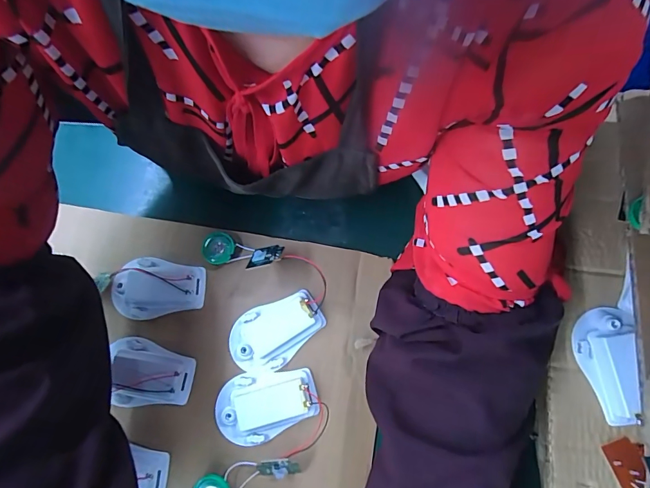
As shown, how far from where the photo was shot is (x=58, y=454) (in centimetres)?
20.5

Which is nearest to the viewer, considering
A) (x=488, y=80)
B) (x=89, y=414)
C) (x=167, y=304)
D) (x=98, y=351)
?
(x=488, y=80)

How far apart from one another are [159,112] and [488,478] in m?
0.31

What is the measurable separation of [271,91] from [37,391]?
21.0 centimetres

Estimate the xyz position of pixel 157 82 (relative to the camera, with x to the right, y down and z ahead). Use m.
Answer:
(-0.099, -0.096, 0.228)

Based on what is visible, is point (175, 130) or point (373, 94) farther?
point (175, 130)

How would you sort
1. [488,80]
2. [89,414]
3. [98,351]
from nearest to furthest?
[488,80]
[89,414]
[98,351]

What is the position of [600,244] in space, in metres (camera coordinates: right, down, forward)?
(0.220, 0.001, 0.308)

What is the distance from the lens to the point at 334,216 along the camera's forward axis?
0.36m

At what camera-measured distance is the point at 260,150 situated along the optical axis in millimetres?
270

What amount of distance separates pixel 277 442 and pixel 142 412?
112mm

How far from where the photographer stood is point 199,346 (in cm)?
32.9

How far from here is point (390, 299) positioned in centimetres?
29.1

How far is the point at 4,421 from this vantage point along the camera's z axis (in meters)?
0.19

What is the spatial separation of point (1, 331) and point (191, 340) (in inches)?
5.79

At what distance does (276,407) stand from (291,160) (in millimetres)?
187

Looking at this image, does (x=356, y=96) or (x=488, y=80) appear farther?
(x=356, y=96)

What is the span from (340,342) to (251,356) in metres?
0.07

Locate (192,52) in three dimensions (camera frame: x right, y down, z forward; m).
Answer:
(-0.073, -0.105, 0.211)

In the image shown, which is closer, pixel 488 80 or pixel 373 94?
pixel 488 80

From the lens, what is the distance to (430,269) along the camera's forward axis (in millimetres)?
263

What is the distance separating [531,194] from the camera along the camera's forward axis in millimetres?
213

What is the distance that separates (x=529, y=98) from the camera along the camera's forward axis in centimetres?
18.5
